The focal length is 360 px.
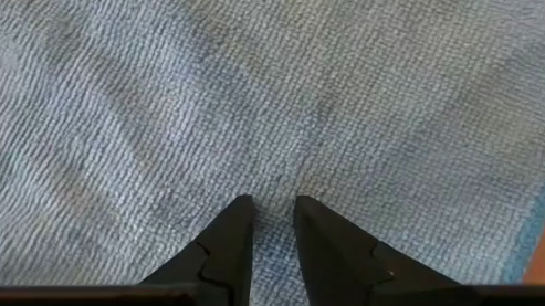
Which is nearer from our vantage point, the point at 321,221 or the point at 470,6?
the point at 321,221

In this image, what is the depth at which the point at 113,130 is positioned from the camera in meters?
0.104

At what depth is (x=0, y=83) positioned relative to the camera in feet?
0.336

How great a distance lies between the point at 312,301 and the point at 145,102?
7.2 cm

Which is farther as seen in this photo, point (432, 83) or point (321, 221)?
point (432, 83)

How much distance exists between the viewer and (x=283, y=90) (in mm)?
106

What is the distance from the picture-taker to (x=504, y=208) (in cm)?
10.9

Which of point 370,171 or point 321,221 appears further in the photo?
point 370,171

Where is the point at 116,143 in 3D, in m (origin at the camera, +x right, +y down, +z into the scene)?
(-0.047, -0.003, 0.104)

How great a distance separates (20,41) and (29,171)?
0.131 feet

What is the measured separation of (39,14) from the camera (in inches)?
4.06

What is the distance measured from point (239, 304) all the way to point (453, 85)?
0.284 ft

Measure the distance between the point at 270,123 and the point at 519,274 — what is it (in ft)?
0.277

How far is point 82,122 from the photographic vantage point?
10.3 centimetres

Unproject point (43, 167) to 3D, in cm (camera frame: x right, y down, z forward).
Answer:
(-6.9, 0.4, 10.2)

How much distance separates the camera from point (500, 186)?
0.356 ft

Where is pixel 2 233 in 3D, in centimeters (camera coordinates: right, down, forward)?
(-8.2, 2.4, 10.2)

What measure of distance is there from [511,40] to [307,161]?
0.069m

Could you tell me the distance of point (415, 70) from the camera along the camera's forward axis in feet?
0.354

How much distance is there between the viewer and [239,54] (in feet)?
0.347
